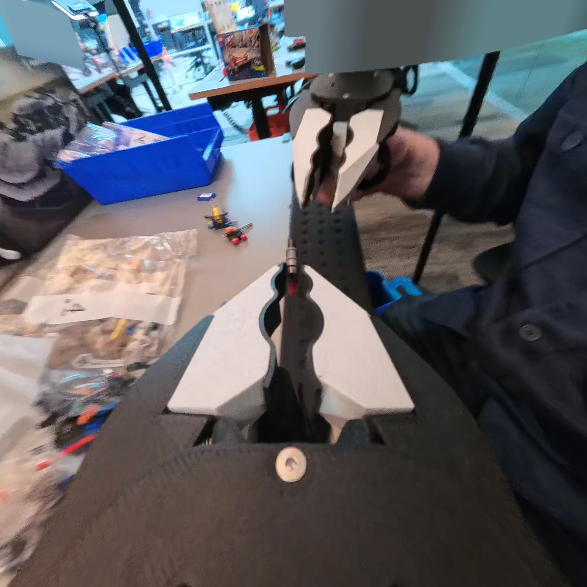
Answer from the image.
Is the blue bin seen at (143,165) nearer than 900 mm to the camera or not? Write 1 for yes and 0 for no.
1
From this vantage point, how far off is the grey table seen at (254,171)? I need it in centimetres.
55.0 cm from the camera.
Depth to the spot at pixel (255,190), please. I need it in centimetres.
Roughly 49.6 cm from the viewpoint.
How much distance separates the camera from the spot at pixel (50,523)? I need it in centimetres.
Depth: 17.6 cm.
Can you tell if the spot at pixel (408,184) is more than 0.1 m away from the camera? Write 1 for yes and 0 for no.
1
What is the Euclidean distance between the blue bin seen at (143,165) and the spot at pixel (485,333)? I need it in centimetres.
It comes to 63.1 cm.
